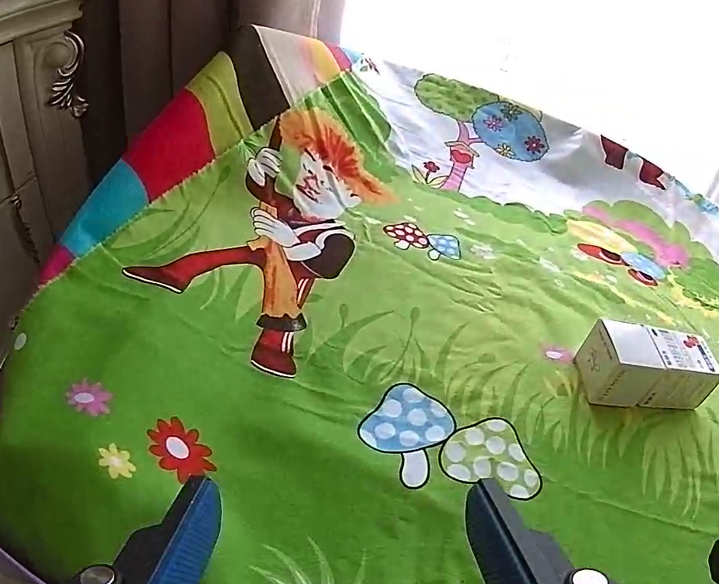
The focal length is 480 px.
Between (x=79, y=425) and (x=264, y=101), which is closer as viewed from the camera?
(x=79, y=425)

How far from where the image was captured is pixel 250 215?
339mm

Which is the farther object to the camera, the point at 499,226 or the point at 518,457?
the point at 499,226

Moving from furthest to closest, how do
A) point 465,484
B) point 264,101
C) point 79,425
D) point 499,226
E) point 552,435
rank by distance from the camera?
1. point 499,226
2. point 264,101
3. point 552,435
4. point 465,484
5. point 79,425

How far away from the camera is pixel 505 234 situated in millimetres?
421

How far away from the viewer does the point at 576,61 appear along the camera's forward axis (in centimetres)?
52.7

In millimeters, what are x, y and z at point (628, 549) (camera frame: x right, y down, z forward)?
(149, 133, 202)

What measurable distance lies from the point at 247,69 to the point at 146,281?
18.6 centimetres

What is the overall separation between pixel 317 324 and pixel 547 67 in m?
0.487

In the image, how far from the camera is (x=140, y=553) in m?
0.075

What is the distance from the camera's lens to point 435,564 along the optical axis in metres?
0.187

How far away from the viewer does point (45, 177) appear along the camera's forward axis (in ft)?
1.338

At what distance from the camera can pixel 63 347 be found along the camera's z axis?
0.205 meters

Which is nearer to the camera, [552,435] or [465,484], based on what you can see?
[465,484]

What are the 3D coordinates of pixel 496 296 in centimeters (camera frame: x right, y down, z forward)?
(10.1, 0.2, 34.4)

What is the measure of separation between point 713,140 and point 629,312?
41.9cm

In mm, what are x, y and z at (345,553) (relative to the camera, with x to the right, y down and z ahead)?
(-5, 113, 186)

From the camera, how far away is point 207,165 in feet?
1.049

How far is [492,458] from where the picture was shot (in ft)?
0.772

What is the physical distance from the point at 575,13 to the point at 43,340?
0.644 m

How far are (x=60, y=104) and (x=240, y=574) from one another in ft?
1.466

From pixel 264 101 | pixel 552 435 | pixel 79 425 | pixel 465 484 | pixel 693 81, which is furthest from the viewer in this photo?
pixel 693 81

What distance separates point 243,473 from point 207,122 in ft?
0.773
